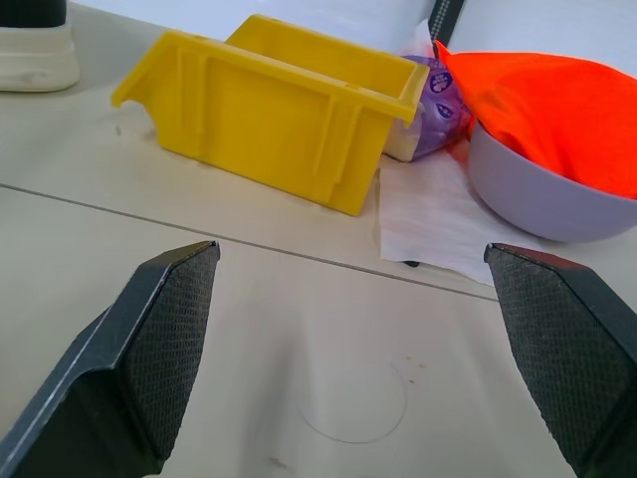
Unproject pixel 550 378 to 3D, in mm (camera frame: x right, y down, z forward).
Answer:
(45, 27, 74)

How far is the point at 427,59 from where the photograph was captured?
1.059 ft

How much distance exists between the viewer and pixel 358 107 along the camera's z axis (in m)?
0.223

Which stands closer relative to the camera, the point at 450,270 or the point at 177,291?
the point at 177,291

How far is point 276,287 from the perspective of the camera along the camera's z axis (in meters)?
0.202

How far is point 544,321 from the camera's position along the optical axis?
0.076 metres

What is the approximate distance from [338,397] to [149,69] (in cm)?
21.4

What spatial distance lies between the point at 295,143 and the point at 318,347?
12.7cm

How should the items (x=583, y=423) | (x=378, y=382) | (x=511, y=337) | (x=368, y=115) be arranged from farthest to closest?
(x=368, y=115) > (x=378, y=382) > (x=511, y=337) > (x=583, y=423)

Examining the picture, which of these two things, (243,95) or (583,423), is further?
(243,95)

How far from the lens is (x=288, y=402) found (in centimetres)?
15.1

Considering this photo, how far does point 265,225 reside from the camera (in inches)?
9.65

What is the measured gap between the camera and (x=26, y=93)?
1.007ft

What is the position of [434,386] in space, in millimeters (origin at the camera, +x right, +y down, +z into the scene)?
(53, 65, 172)

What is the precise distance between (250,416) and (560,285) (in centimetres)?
11.4

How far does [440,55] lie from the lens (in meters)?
0.302

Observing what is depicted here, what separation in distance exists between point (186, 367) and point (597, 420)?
0.073 m

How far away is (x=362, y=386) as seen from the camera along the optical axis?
0.165 metres

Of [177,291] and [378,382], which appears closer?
[177,291]

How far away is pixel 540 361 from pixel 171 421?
72mm

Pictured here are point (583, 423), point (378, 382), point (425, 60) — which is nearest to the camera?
point (583, 423)

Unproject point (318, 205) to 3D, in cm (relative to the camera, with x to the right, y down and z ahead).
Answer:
(0.3, -2.3, 27.6)

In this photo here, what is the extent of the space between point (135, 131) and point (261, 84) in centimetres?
13.0
